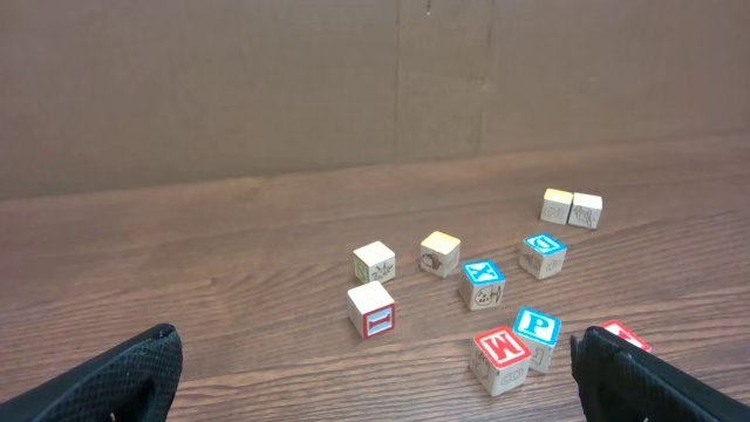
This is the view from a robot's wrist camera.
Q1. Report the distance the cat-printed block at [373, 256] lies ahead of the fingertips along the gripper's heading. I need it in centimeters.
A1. 23.3 cm ahead.

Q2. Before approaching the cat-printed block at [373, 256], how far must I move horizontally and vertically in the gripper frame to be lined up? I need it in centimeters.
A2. Shift 0.3 cm to the left and 12.3 cm down.

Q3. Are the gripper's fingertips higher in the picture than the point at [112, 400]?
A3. Yes.

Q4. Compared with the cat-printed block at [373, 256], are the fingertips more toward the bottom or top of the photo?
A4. The fingertips are nearer the bottom of the photo than the cat-printed block at [373, 256].

